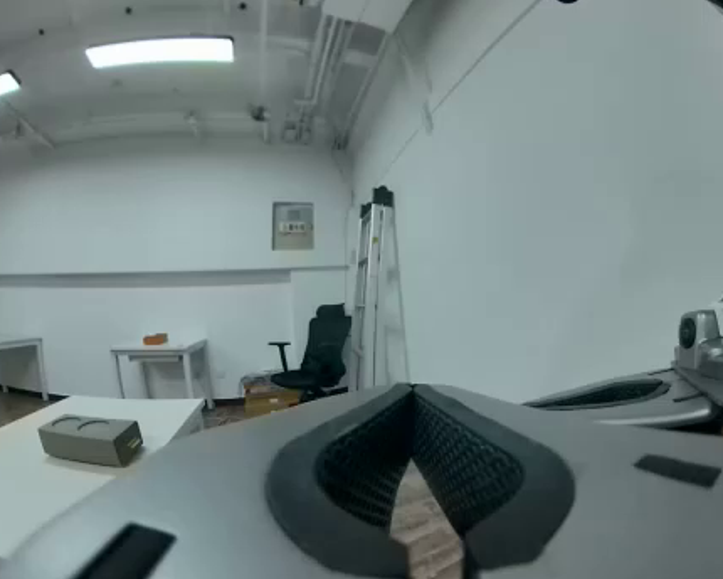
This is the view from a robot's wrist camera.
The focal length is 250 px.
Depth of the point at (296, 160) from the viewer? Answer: 2.840 m
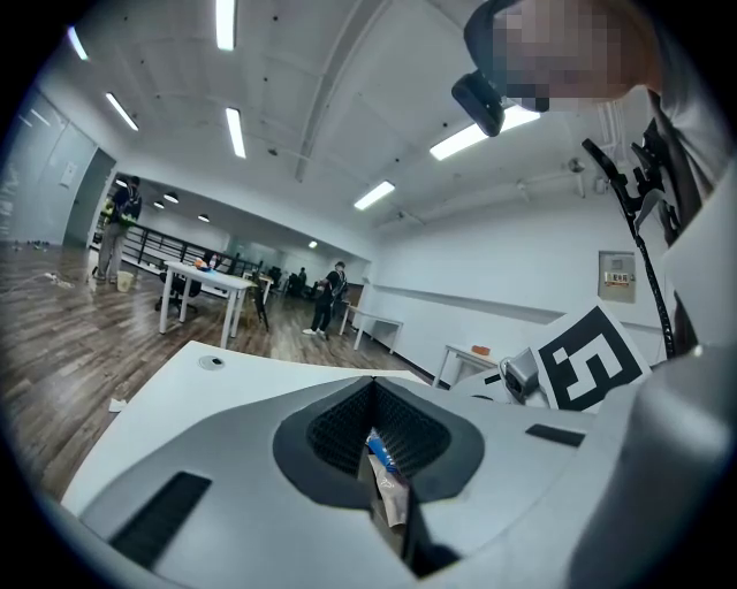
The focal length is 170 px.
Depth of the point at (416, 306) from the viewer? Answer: 3.435 m
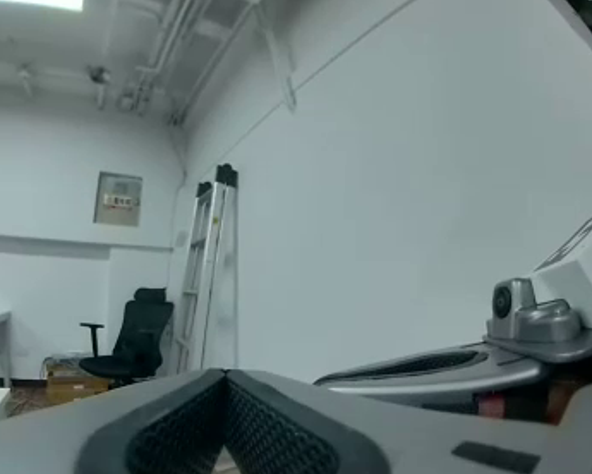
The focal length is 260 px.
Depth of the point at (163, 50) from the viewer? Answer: 1.751 m
